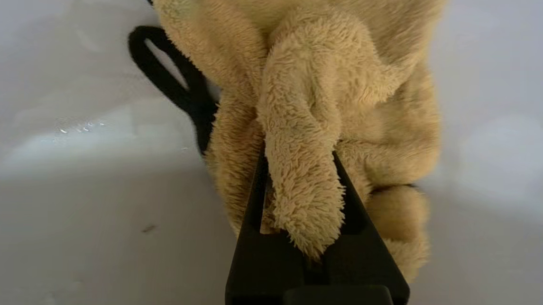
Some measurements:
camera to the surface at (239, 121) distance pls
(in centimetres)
The depth is 12.8 cm.

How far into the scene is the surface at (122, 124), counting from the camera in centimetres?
Looks like 14.7 cm.

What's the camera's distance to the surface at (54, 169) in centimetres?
14.5 cm or so.

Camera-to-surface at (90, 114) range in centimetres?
It's about 14.3 cm away.

